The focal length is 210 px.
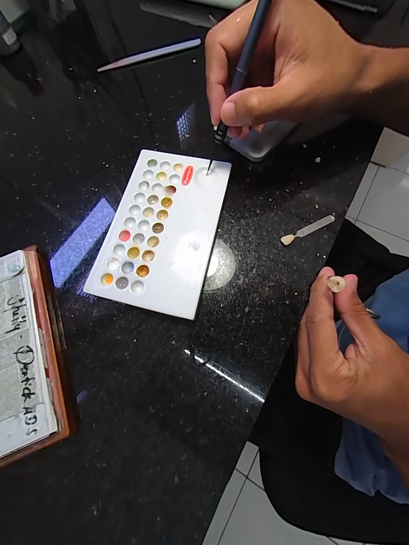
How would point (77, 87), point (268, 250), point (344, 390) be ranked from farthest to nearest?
point (77, 87) > point (268, 250) > point (344, 390)

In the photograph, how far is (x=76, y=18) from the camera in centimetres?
34.7

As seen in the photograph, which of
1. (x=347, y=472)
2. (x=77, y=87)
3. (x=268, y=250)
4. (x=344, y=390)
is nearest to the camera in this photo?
(x=344, y=390)

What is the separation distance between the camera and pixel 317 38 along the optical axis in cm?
13.3

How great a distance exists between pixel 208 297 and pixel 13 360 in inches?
5.92

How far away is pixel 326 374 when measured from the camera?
0.14 m

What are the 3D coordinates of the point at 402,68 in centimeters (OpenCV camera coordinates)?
(15.5, -16.0, 16.1)

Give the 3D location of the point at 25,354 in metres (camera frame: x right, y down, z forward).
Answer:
(-0.131, 0.060, 0.150)

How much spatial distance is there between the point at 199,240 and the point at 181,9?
1.356 feet

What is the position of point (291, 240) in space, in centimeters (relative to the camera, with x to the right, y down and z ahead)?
(7.6, -2.8, 18.1)

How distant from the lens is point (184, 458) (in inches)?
5.45

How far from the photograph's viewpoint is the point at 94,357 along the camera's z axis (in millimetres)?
161

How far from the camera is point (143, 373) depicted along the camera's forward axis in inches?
6.13

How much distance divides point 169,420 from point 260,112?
0.732 ft

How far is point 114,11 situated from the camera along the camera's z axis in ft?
1.19

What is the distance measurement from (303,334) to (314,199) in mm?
127

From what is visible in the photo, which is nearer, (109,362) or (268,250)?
(109,362)

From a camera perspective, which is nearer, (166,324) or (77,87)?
(166,324)

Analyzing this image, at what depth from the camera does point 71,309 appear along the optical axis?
173 millimetres

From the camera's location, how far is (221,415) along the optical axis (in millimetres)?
146

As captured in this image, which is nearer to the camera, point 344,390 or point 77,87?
point 344,390

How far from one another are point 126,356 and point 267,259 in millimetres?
141

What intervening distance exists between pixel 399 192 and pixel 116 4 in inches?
66.75
